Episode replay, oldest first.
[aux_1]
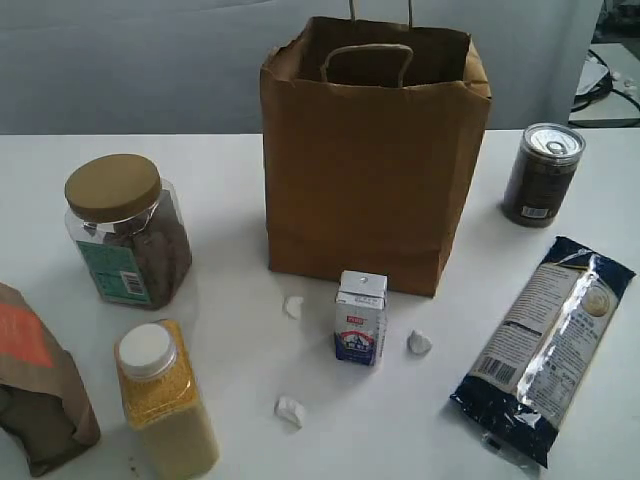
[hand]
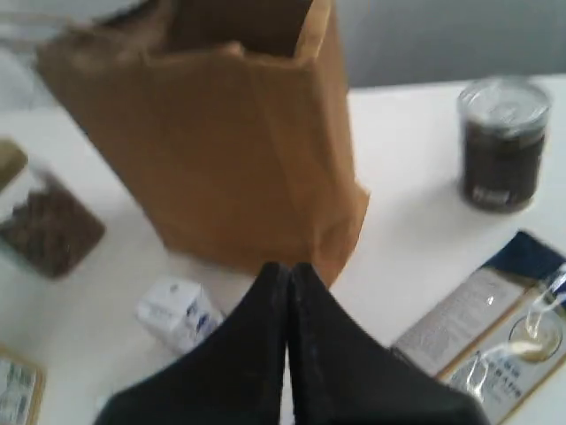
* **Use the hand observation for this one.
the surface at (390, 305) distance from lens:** 40 cm
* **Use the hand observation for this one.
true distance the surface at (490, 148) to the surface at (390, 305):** 17 cm
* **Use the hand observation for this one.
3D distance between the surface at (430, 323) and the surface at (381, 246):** 10 cm
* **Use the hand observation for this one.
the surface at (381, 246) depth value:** 45 cm
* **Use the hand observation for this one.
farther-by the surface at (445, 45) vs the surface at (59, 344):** 43 cm
